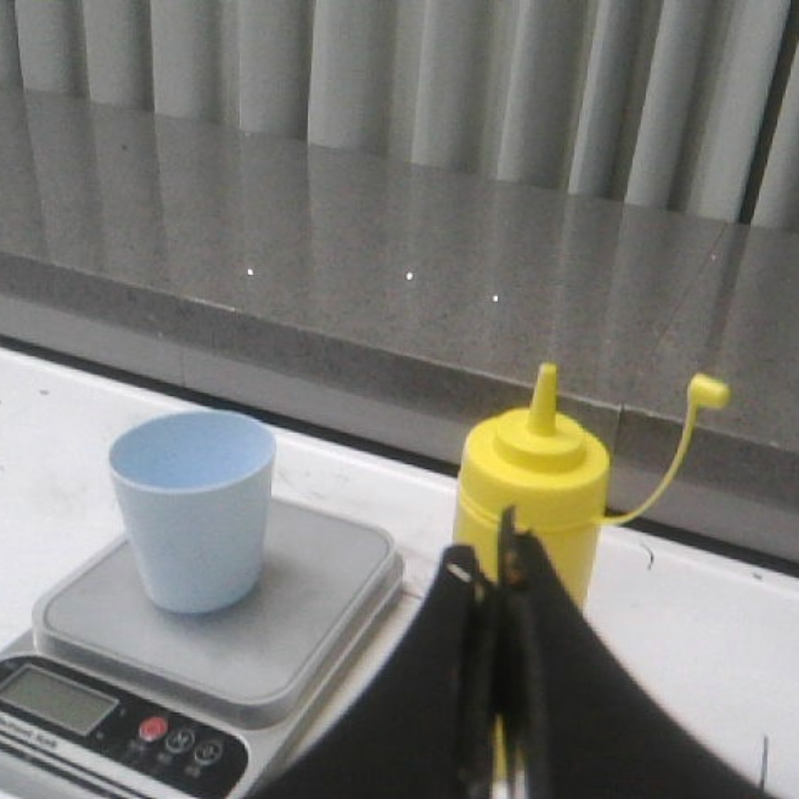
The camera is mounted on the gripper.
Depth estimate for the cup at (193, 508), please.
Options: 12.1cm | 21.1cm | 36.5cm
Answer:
36.5cm
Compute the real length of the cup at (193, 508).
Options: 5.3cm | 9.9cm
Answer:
9.9cm
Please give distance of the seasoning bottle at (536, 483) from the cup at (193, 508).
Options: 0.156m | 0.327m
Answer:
0.156m
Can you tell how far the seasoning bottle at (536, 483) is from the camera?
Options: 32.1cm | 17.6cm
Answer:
32.1cm
